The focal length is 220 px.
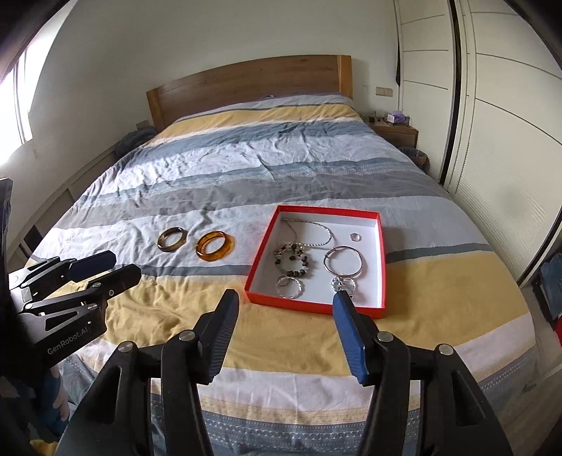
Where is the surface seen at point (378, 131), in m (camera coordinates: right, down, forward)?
(0.727, -0.846, 1.435)

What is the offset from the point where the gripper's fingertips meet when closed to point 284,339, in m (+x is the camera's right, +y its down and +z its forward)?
(-0.003, 0.102, 0.149)

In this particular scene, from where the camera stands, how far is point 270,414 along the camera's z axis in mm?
194

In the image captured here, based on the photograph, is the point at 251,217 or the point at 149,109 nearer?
the point at 251,217

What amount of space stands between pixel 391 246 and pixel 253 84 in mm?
1761

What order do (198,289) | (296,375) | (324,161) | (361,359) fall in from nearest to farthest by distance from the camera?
(361,359) < (296,375) < (198,289) < (324,161)

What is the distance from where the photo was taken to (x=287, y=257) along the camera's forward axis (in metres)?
0.387

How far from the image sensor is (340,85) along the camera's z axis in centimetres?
145.0

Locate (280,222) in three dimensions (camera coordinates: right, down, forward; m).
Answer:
(-0.012, -0.034, 0.449)

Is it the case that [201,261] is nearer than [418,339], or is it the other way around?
[418,339]

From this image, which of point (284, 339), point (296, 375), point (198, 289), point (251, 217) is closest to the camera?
point (296, 375)

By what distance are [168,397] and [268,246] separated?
354 millimetres

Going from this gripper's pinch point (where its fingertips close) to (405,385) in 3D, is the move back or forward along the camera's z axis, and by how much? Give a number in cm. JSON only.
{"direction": "back", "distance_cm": 8.3}

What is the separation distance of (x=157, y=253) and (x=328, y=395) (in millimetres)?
436

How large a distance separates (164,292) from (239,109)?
4.642ft

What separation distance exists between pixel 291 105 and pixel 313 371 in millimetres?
1558

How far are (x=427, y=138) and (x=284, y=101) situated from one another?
1133 mm

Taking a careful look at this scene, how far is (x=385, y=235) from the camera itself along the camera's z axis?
39.7 centimetres

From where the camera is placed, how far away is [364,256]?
14.57 inches

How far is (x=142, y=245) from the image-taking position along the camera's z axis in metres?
0.451

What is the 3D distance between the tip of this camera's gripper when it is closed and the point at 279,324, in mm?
188

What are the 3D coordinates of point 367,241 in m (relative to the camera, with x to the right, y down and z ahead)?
(0.156, 0.004, 0.392)

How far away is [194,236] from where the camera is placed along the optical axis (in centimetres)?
46.0

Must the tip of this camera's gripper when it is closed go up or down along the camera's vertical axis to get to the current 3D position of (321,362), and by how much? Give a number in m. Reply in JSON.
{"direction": "down", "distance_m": 0.125}

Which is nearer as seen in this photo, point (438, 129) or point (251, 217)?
point (251, 217)

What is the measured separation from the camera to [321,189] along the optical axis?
0.540 meters

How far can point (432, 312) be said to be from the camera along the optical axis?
0.870 ft
